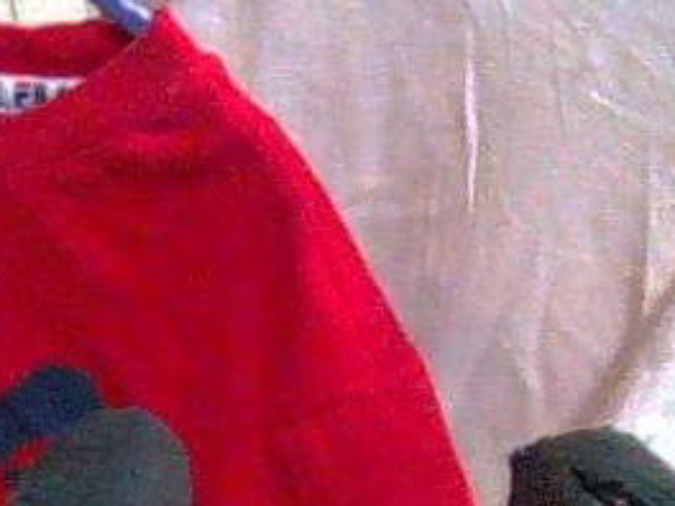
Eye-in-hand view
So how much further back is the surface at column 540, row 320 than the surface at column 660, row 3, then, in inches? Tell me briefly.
The gap is 2.1 inches.
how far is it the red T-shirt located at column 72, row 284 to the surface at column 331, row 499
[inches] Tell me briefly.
The distance is about 3.8 inches.
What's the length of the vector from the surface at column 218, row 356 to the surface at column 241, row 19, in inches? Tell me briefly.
Roughly 6.8 inches in a straight line.
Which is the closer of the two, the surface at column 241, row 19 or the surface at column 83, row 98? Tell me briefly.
The surface at column 83, row 98 is in front.
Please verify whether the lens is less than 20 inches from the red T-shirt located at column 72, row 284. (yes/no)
yes
